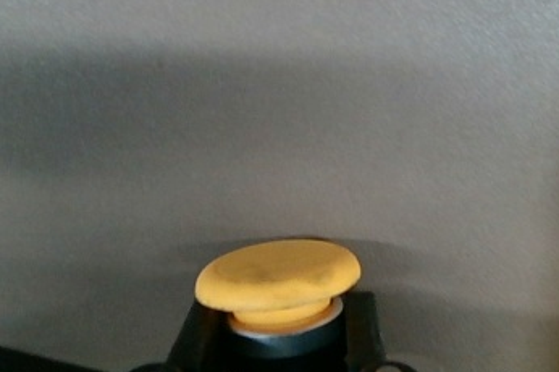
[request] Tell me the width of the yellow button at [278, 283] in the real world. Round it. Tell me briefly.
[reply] Roughly 0.04 meters.
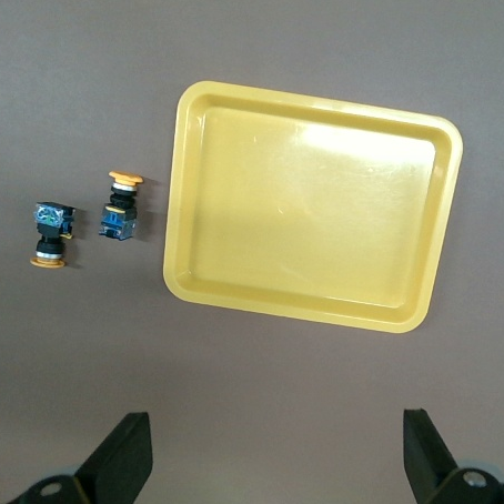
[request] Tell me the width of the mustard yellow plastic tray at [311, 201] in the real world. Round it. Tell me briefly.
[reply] Roughly 0.33 meters.
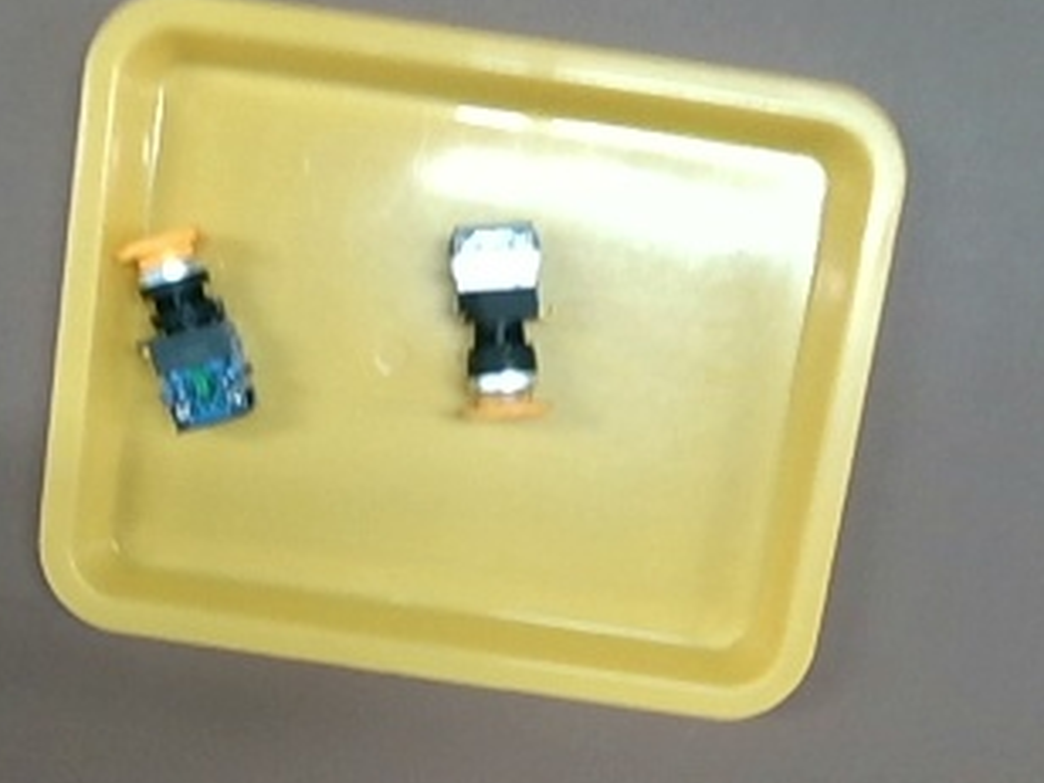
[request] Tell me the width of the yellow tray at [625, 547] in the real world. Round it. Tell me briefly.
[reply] Roughly 0.33 meters.
